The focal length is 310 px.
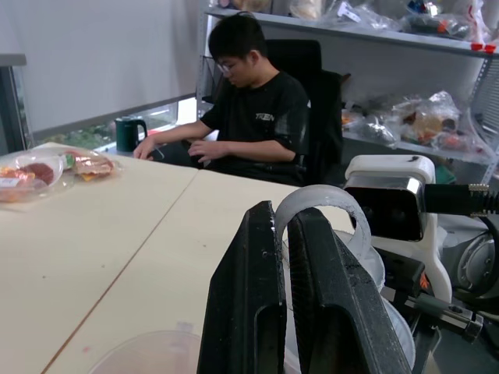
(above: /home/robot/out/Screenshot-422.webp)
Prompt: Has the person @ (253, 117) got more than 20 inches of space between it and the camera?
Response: Yes.

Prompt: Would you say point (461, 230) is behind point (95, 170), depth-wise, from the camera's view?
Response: No.

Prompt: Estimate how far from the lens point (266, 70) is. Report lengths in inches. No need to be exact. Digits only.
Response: 41

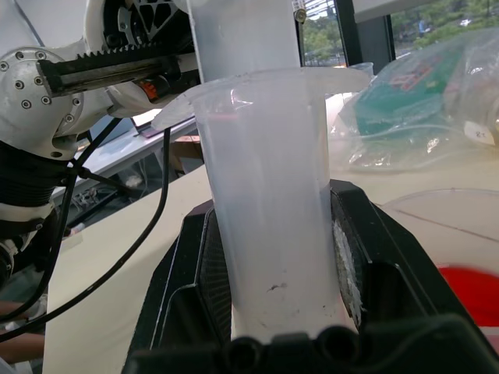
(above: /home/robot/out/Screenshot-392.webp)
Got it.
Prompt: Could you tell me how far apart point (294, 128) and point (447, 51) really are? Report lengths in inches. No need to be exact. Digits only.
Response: 16

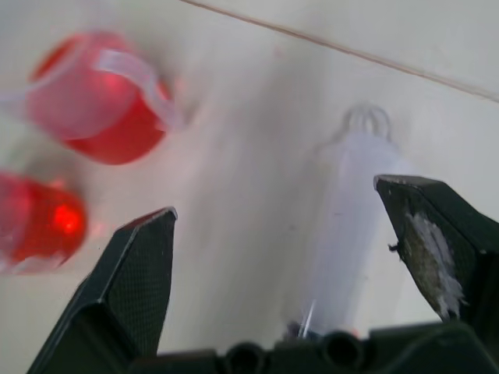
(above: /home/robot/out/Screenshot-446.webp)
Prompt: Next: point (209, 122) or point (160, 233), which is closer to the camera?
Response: point (160, 233)

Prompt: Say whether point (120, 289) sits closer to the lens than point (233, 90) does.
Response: Yes.

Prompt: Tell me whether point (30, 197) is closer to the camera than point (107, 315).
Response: No.

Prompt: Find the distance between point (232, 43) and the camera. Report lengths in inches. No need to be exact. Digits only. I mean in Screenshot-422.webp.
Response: 38

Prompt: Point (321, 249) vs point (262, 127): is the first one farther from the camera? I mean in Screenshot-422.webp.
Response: No.

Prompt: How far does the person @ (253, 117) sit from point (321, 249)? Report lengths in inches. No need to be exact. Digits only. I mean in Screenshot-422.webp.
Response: 41

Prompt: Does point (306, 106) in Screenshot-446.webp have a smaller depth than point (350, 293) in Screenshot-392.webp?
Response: No.

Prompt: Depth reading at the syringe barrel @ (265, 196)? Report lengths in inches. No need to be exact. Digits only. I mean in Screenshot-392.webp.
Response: 3

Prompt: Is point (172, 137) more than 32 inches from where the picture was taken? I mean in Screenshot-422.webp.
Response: Yes.

